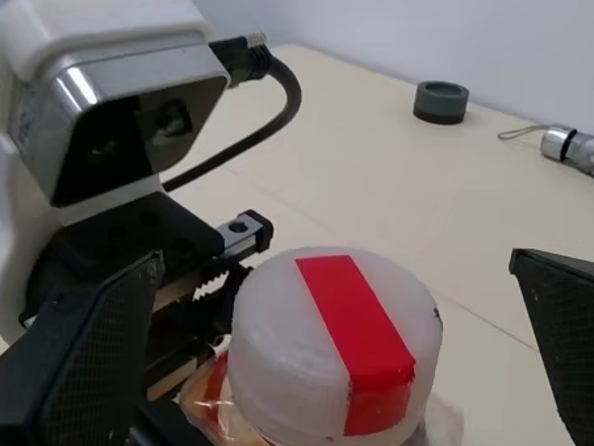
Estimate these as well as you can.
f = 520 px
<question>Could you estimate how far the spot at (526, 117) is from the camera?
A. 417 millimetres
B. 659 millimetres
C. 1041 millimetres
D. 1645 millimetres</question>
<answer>B. 659 millimetres</answer>
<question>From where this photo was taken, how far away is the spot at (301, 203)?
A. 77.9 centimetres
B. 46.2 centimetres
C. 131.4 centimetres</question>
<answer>B. 46.2 centimetres</answer>
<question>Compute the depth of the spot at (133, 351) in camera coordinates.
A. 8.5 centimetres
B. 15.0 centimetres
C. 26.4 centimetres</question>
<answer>A. 8.5 centimetres</answer>
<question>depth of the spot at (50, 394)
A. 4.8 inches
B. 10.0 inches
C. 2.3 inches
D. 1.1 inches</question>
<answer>C. 2.3 inches</answer>
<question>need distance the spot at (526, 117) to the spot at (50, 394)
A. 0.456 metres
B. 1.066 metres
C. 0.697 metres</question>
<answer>C. 0.697 metres</answer>
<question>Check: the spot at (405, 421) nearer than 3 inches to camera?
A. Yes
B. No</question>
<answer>B. No</answer>
